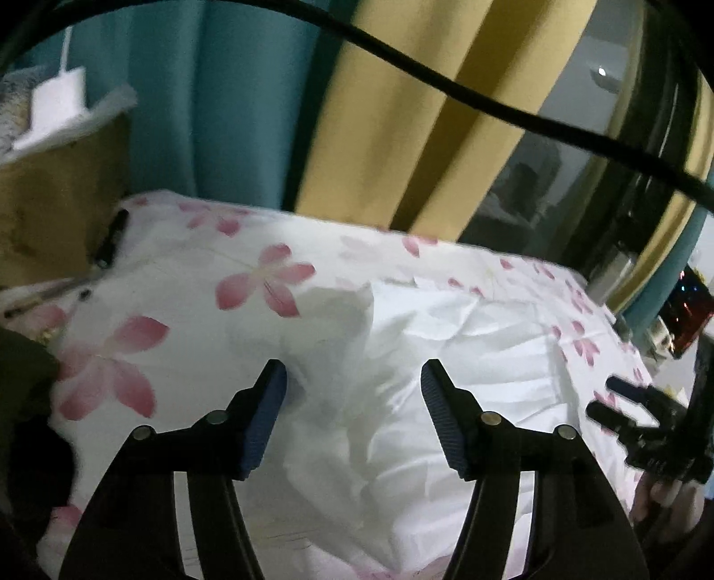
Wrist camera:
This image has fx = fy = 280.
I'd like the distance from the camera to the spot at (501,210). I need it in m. 0.755 metres
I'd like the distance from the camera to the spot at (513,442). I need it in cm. 6.2 centimetres
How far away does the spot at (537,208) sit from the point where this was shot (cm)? 80.2 centimetres
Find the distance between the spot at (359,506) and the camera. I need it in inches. 5.6 inches
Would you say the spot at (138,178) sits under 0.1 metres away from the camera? no
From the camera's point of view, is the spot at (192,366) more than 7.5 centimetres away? yes
